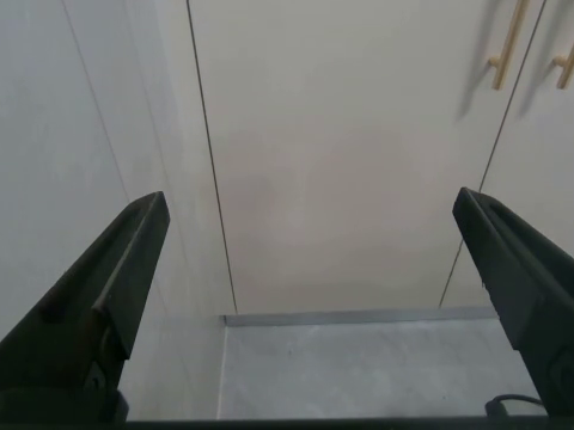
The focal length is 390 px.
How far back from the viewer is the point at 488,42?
1.488ft

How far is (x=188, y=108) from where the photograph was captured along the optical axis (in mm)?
473

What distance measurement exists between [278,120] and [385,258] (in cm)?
31.2

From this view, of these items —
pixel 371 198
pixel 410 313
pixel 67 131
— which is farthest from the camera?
pixel 410 313

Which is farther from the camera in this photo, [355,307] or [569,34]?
[355,307]

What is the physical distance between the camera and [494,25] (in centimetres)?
44.2

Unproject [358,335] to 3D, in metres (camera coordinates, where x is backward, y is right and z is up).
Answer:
(-0.815, 0.149, -0.252)

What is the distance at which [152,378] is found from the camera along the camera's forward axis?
36.0cm

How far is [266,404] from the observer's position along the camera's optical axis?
0.71m

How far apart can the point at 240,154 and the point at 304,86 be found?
0.396 ft

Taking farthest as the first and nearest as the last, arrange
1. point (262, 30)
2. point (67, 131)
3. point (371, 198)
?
1. point (371, 198)
2. point (262, 30)
3. point (67, 131)

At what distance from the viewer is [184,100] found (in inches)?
18.39

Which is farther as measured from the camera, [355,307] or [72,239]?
[355,307]

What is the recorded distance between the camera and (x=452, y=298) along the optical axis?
0.74 m

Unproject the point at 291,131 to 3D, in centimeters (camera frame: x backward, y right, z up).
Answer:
(-50.5, 0.5, 10.7)

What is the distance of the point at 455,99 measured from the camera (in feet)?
1.62

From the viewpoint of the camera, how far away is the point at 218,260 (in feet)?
2.08

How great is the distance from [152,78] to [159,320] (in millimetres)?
237

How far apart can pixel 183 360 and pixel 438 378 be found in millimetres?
526

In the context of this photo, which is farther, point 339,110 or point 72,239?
point 339,110

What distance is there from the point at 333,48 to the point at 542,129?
31.4 cm

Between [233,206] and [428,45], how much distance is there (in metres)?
0.33

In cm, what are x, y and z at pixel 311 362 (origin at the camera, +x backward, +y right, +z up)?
(-77.1, 4.9, -29.4)
